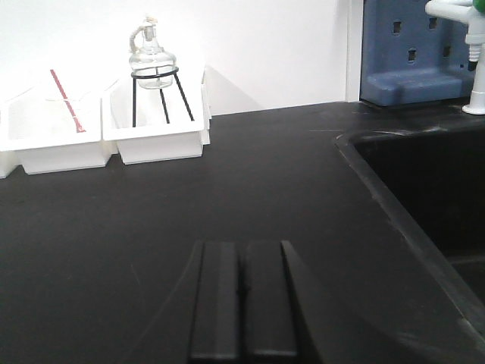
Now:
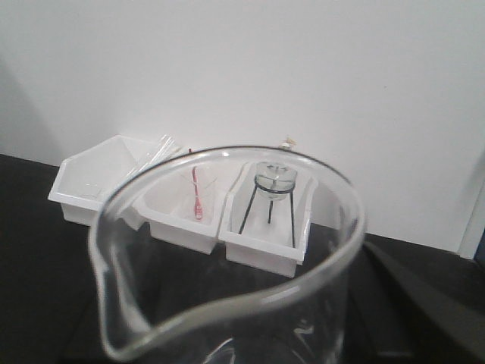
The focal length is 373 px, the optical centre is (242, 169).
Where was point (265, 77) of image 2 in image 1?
out of view
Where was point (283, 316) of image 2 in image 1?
moved
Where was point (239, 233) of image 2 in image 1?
[128, 128]
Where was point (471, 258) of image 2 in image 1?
[358, 100]
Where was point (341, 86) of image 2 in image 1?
out of view
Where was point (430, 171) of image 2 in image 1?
[300, 25]
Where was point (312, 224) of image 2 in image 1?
[210, 116]
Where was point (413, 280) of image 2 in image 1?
on the gripper
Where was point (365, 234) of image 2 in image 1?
[262, 111]
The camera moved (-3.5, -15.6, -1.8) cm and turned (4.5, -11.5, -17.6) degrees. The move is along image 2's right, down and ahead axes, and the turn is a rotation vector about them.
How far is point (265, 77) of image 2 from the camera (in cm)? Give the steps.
Match in image 1: out of view, so can't triangulate
Estimated depth ≈ 73.7 cm
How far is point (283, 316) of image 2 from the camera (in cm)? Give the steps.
Match in image 1: it moved, so can't triangulate
Estimated depth ≈ 8.6 cm
